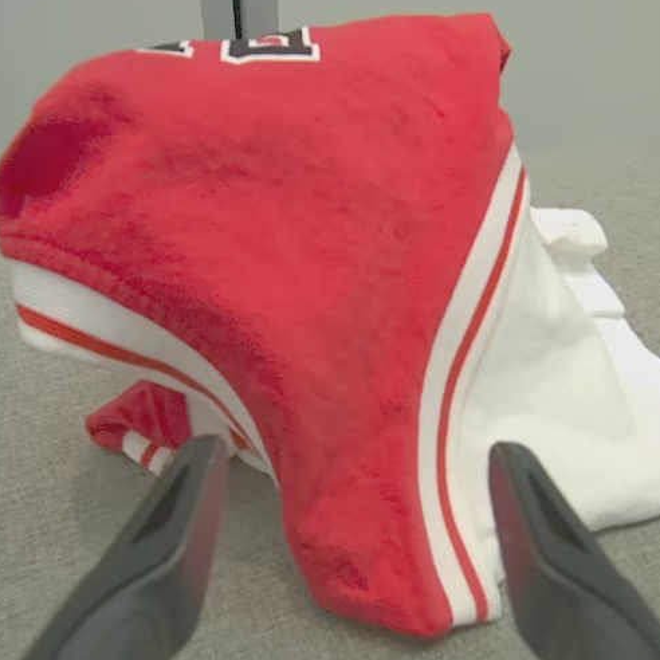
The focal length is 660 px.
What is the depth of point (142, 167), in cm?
13.2
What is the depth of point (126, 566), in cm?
7.8
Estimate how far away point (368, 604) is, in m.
0.156
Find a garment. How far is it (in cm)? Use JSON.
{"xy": [274, 240], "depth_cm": 14.5}
